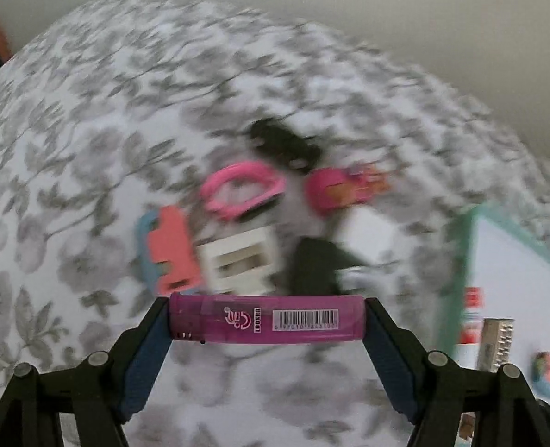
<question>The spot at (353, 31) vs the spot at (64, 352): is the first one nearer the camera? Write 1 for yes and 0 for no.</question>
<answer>0</answer>
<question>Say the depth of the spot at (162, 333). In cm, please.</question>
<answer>9.6</answer>
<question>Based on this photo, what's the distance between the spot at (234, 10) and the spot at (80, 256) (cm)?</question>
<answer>46.9</answer>
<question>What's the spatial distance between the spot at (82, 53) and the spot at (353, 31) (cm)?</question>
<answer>47.5</answer>
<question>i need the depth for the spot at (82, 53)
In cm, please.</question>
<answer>33.6</answer>
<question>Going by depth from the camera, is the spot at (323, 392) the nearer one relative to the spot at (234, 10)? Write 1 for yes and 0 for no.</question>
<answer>1</answer>
